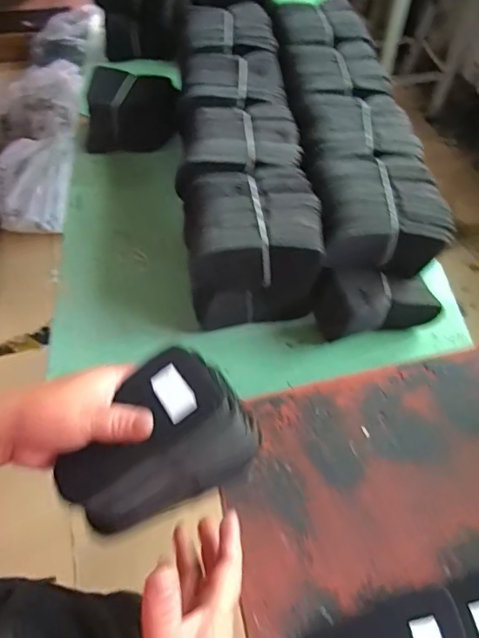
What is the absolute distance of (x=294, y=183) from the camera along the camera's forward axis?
1.745ft

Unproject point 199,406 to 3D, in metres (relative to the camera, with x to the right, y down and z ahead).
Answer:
(-0.029, 0.062, 0.375)

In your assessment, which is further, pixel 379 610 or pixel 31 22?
pixel 31 22

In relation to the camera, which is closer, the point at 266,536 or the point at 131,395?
the point at 131,395

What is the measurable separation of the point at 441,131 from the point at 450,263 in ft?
2.06

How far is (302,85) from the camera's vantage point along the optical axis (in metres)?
0.60

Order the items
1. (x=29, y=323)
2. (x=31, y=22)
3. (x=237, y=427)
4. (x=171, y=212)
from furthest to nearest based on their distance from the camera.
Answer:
(x=31, y=22), (x=29, y=323), (x=171, y=212), (x=237, y=427)

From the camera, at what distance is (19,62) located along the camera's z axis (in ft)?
6.38

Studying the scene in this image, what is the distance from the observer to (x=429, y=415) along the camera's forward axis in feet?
1.65

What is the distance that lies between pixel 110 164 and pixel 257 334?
371mm

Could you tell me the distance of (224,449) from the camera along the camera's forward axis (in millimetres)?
364

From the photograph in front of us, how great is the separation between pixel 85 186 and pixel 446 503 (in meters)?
0.62

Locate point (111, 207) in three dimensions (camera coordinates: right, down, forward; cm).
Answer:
(-19.4, -17.2, 73.1)

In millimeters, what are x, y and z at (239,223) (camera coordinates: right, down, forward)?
(1, -102, 500)

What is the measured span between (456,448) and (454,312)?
0.786 ft

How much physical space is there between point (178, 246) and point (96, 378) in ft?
1.09

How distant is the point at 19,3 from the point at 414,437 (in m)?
2.42

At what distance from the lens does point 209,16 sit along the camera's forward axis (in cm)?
66.7

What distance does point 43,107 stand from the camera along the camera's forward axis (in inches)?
65.17

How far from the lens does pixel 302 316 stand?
2.061 feet

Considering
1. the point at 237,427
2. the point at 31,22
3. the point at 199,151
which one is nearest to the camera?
the point at 237,427

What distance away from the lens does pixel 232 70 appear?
624 mm

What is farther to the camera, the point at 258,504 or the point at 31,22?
the point at 31,22
